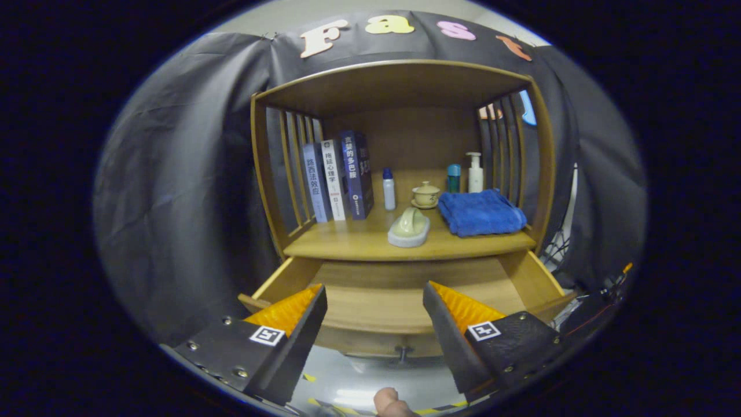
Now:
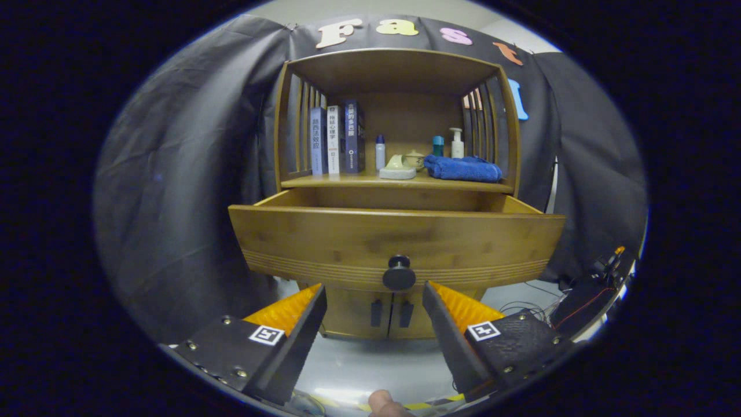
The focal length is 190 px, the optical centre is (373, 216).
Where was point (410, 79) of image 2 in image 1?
[416, 95]
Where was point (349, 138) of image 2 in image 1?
[351, 180]
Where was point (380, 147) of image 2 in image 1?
[388, 183]
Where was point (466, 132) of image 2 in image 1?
[484, 150]
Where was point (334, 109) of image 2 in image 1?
[329, 144]
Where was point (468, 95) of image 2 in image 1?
[485, 107]
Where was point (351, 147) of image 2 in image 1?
[355, 192]
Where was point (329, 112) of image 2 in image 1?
[324, 148]
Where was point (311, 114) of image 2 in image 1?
[303, 154]
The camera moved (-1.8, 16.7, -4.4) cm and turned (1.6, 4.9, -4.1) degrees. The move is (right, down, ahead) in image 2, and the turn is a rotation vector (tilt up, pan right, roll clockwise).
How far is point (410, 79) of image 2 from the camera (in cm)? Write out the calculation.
In image 1: (416, 95)
Lens distortion: too large to triangulate
Depth by eye ≈ 44.0 cm
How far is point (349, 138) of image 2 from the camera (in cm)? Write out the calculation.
In image 1: (351, 180)
Lens distortion: too large to triangulate
Depth by eye ≈ 51.6 cm
